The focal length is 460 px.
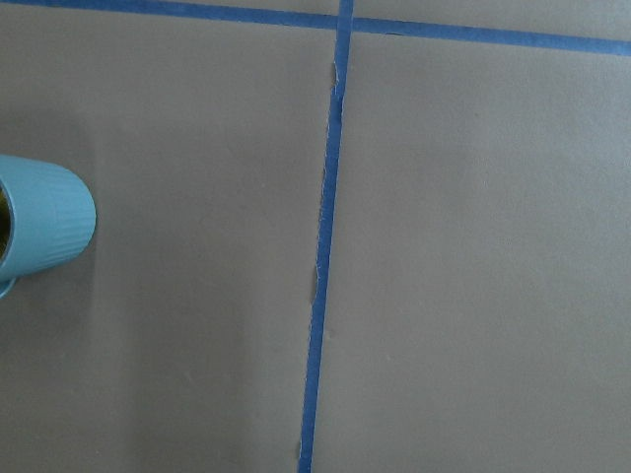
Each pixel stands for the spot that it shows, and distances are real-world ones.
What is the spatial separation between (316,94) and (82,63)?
17.2 cm

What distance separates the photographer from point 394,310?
0.34 meters

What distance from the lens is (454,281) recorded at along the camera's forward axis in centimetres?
33.9

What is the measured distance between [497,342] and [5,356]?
0.37 metres

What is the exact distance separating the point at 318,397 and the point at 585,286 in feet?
0.71

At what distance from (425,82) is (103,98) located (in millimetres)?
235

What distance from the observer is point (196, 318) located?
34.1 cm

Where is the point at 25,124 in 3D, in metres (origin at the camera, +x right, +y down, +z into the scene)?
(-0.214, -0.081, 0.333)

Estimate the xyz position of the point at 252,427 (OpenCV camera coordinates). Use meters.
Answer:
(-0.048, 0.146, 0.346)

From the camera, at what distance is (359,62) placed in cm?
33.0

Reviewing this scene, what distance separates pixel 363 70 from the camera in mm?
330

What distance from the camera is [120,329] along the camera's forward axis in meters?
0.34

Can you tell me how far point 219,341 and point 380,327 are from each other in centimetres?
12.1

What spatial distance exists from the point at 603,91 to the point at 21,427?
0.50 m

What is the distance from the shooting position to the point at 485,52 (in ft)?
1.08

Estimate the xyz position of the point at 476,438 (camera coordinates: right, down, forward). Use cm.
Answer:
(12.1, 15.4, 34.6)

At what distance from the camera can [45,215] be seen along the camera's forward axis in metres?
0.27

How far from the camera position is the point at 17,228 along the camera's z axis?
0.802ft
